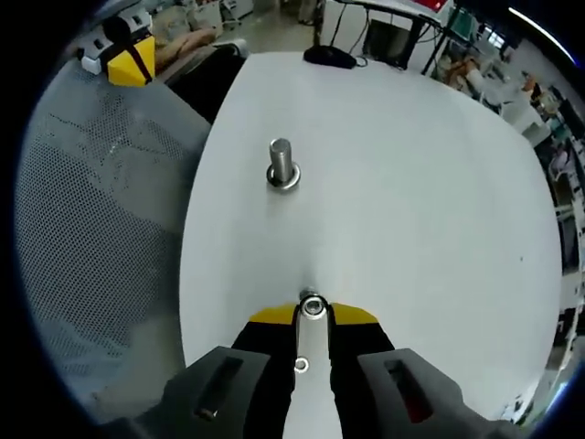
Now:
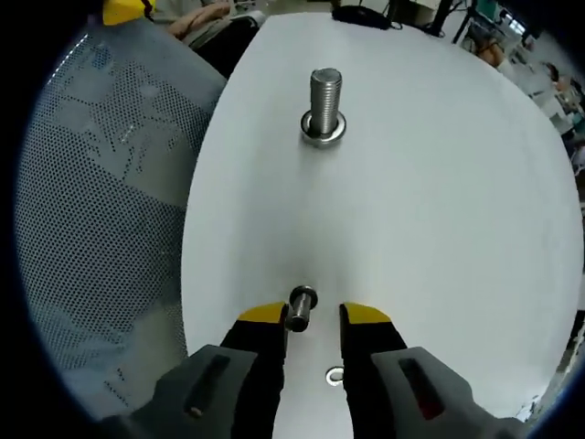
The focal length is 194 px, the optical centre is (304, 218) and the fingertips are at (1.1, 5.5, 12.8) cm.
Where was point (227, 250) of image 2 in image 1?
[219, 271]
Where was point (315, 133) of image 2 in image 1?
[278, 181]
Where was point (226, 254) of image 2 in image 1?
[219, 275]
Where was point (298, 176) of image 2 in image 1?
[267, 215]
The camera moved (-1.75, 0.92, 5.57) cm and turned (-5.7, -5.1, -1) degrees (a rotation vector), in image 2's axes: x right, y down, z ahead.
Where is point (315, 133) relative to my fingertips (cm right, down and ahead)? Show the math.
Same point in image 1: (278, 181)
Lens distortion: too large to triangulate
Depth ≈ 14.2 cm
Right of the camera ≈ 0.9 cm
Down from the camera ≈ -6.8 cm
Offset = (right, down, depth) - fingertips = (0.9, -6.8, 14.2) - (1.1, 5.5, 12.8) = (-0.2, -12.3, 1.4) cm
Would the fingertips close on that exact spot? no
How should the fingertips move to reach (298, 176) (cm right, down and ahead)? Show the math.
Same point in image 1: (267, 215)
Lens distortion: small
Corrected for the turn = (267, 215) rotated by (5.7, 5.1, 1) degrees = (285, 195)
Parallax in y = 195 - 176 = 19 px
Pixels from centre = 195 - 218 = -23 px
Depth = (focal length · move down - pixels from centre · move ahead) / parallax = (194 · 0.92 - (-23) · 5.57) / 19 = (178.48 - (-128.11)) / 19 = 306.59 / 19 = 16.1 cm
Right of the camera = (x - centre x) · depth / focal length = (298 - 304) · 16.1 / 194 = -0.5 cm
Down from the camera = (y - centre y) · depth / focal length = (176 - 218) · 16.1 / 194 = -3.5 cm
Offset = (right, down, depth) - fingertips = (-0.5, -3.5, 16.1) - (1.1, 5.5, 12.8) = (-1.6, -9.0, 3.3) cm
Would the fingertips close on that exact spot? no
